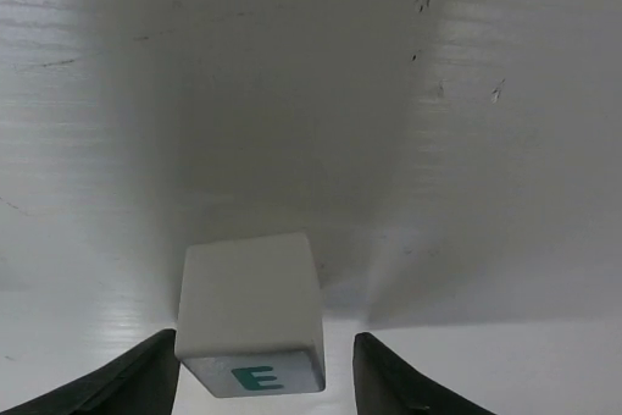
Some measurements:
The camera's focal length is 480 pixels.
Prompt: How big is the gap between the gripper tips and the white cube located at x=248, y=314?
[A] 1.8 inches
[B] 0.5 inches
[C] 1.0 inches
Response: [A] 1.8 inches

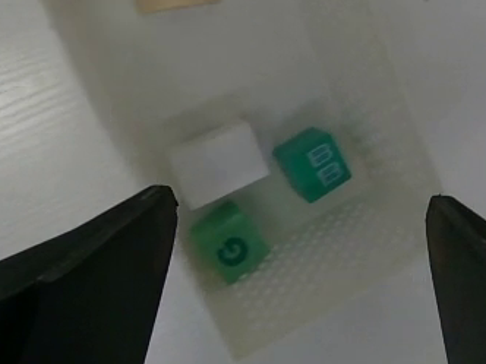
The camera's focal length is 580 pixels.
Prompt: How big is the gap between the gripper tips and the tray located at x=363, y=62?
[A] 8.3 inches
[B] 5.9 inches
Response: [B] 5.9 inches

